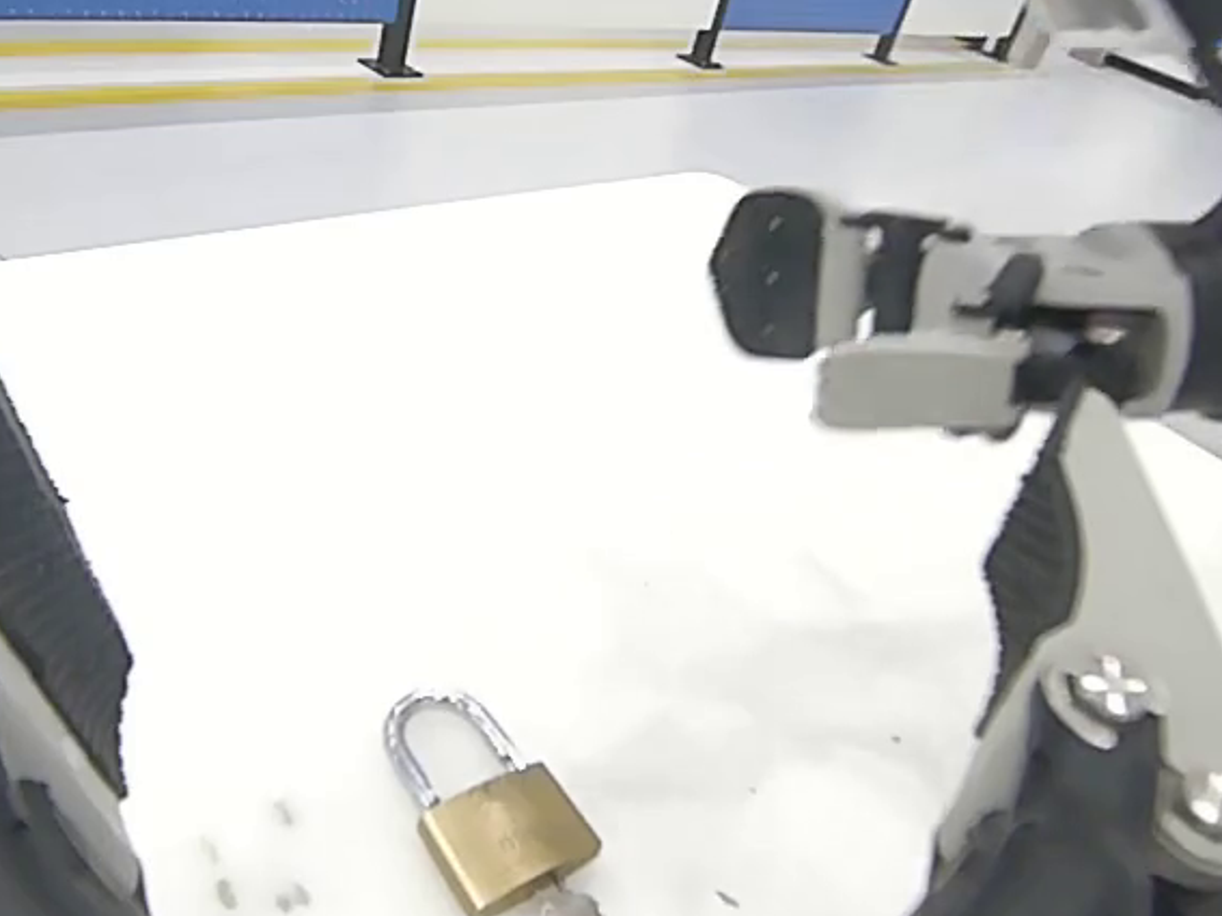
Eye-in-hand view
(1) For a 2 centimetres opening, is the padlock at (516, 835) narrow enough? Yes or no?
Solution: no
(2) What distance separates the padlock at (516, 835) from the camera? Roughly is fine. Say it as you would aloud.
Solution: thirty-one centimetres
